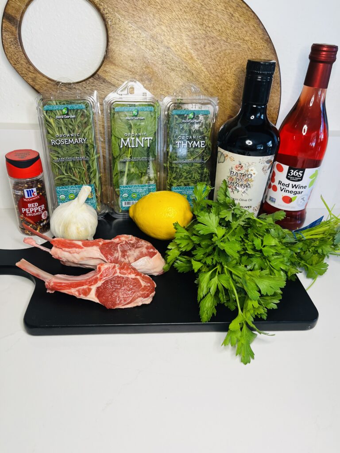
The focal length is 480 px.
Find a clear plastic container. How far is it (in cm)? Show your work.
Position in the image: (132, 145)
Endpoints: (125, 215), (132, 79)
Size in the image = sqrt((132 - 125)^2 + (215 - 79)^2) = 136 px
Physical size: about 18.7 cm
Distance = focal length * physical size / size in the image = 480 * 18.7 / 136 = 66.0 cm
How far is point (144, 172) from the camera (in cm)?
67.8
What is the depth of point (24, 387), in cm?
48.5
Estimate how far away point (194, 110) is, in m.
0.645
